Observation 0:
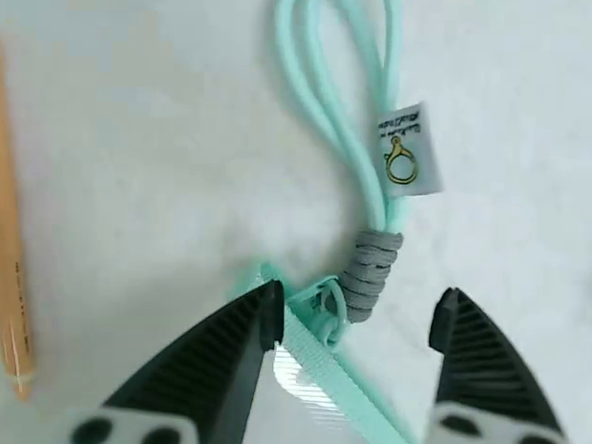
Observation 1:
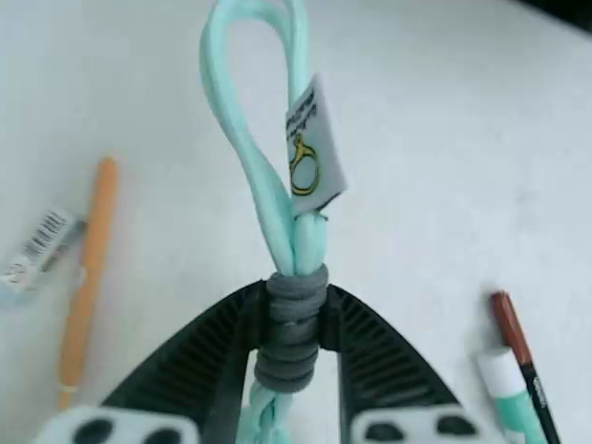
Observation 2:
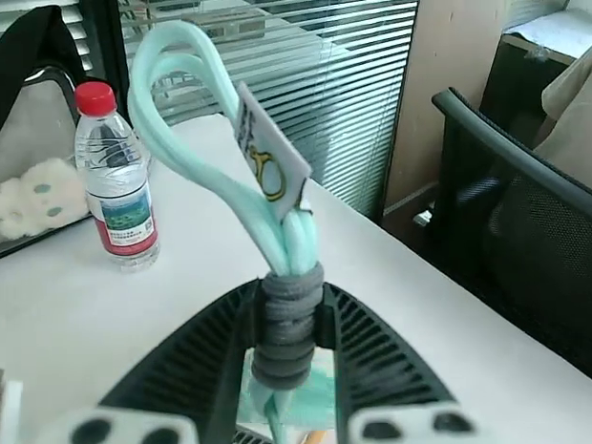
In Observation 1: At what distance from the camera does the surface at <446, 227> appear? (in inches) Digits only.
11
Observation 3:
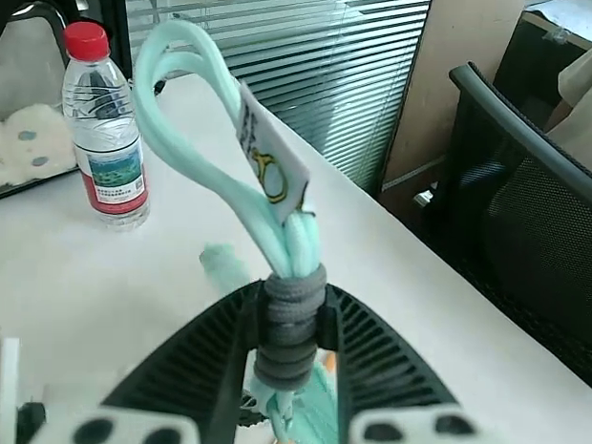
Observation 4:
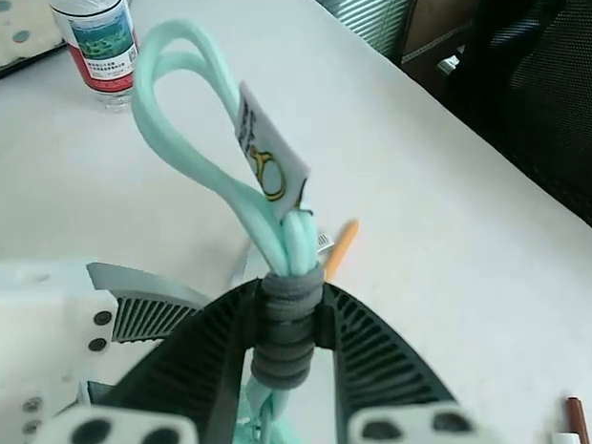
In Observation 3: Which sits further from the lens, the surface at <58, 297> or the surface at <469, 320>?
surface at <469, 320>
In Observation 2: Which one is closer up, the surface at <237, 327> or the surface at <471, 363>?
surface at <237, 327>
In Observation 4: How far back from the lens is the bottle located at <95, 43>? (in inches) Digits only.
15
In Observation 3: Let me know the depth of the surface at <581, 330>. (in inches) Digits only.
24
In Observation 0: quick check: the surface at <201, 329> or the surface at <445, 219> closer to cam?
surface at <201, 329>
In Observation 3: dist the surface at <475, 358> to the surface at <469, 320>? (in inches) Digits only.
2
